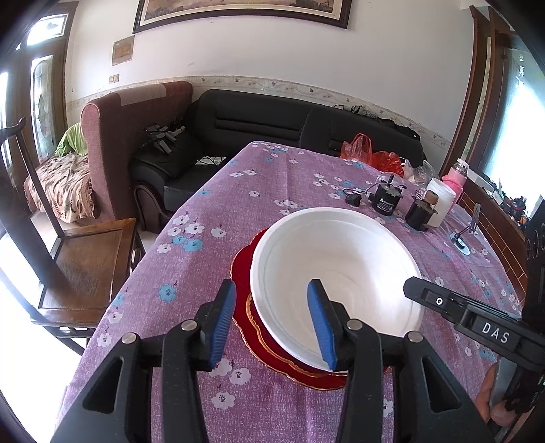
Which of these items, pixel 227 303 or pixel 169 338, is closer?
pixel 169 338

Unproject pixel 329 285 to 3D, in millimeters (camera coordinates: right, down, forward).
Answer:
(59, 57, 203)

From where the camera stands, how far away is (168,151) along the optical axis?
1.05m

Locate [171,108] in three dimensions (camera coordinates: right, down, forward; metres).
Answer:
(-0.722, -0.872, 1.185)

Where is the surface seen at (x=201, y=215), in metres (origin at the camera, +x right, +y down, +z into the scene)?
(-0.107, -0.022, 0.304)

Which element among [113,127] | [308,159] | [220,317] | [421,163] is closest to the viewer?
[220,317]

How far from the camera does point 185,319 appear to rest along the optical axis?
0.612 feet

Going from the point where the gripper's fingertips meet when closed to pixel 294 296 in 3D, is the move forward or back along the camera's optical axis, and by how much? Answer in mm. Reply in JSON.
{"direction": "forward", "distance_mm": 47}

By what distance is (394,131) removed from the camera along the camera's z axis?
125.5 centimetres

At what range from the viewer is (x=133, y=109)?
33.14 inches

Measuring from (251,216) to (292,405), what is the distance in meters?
0.27

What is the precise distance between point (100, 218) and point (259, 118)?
1.30 m

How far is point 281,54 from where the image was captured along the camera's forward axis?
119.8cm

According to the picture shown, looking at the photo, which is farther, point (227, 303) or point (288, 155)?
point (288, 155)

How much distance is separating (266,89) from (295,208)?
1469 mm

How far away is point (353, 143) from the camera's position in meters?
1.13

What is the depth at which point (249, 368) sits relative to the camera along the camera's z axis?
16.6 centimetres

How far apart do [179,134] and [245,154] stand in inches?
41.39

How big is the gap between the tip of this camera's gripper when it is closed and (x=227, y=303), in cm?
4.0

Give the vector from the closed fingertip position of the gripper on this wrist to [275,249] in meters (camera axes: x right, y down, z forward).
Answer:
(0.003, -0.018, 0.044)

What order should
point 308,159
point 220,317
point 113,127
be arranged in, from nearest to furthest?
point 220,317 < point 308,159 < point 113,127

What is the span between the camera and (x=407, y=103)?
124.4 centimetres

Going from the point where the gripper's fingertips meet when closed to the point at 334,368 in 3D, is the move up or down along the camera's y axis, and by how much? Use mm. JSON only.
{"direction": "down", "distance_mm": 17}

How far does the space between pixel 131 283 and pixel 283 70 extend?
171.3cm

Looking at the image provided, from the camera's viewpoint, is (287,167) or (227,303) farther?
(287,167)

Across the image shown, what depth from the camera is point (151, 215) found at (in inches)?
46.94

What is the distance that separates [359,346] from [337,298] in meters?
0.14
